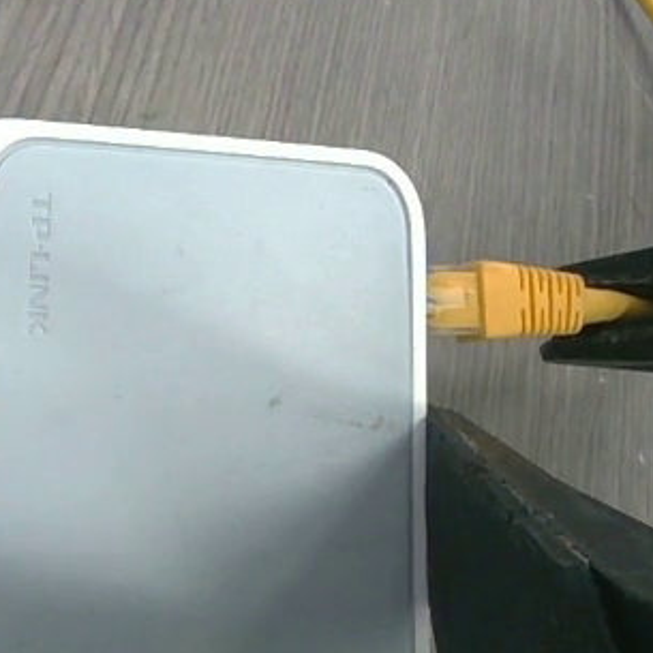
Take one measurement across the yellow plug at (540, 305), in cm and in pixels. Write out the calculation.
Actual span ≈ 1.2 cm
Edges: (540, 268), (540, 337)
Apparent span = 337 - 268 = 69 px
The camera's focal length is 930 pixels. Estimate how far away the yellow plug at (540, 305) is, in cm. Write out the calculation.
Depth = focal length × actual span / apparent span = 930 × 1.2 / 69 = 16.2 cm
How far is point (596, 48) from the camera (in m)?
0.296
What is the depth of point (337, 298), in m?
0.133
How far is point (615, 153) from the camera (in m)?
0.284
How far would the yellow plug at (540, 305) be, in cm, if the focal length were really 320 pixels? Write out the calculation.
Depth = focal length × actual span / apparent span = 320 × 1.2 / 69 = 5.6 cm
